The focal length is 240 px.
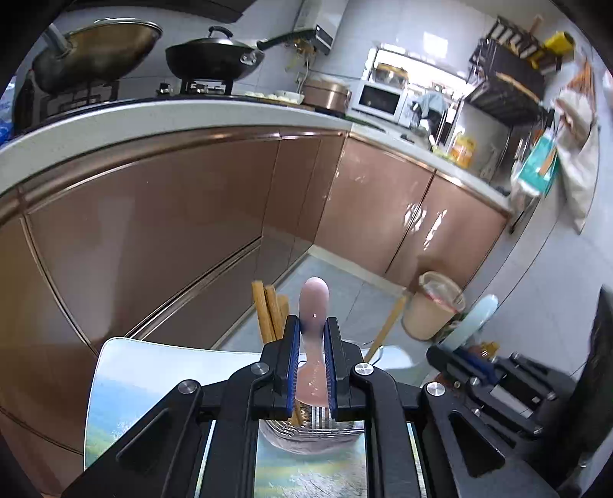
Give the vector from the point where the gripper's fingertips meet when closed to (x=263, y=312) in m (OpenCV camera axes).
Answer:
(-0.038, 0.007, 0.054)

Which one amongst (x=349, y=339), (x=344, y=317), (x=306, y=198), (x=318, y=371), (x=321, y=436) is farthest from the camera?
(x=344, y=317)

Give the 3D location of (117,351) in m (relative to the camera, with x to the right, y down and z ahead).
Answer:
(-0.318, 0.148, 0.271)

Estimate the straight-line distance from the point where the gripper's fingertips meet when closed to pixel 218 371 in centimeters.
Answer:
27.5

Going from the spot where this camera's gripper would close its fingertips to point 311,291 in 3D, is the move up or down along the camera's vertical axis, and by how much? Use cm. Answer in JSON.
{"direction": "up", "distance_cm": 1.9}

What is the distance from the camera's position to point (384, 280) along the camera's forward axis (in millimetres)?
1267

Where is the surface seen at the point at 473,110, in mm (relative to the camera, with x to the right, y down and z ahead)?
(1026, -952, 990)

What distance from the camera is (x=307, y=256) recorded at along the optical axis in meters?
1.382

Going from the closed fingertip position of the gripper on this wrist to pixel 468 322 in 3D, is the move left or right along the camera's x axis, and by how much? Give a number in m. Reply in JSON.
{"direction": "right", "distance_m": 0.110}

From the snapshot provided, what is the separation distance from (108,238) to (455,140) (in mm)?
1645

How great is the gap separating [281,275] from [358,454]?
2.871 feet

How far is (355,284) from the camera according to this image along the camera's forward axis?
1298 mm

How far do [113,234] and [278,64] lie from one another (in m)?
1.326

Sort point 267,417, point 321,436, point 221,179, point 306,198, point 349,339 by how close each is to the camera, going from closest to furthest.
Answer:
point 267,417 < point 321,436 < point 221,179 < point 306,198 < point 349,339

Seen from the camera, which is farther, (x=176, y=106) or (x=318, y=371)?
(x=176, y=106)

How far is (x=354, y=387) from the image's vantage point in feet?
0.251

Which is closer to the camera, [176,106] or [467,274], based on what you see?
[176,106]

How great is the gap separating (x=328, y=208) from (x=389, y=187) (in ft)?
1.119

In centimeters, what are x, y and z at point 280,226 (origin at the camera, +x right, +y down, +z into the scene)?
(-10.5, -12.1, 80.6)

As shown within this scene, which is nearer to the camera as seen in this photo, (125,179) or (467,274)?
(125,179)

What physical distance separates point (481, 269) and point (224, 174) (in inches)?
46.21

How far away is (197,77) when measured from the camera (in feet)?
1.496

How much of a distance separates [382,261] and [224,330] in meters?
0.856

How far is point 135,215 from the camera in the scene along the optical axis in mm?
270

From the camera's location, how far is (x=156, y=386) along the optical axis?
261 mm

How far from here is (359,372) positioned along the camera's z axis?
7.8 centimetres

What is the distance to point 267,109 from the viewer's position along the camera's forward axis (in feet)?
1.341
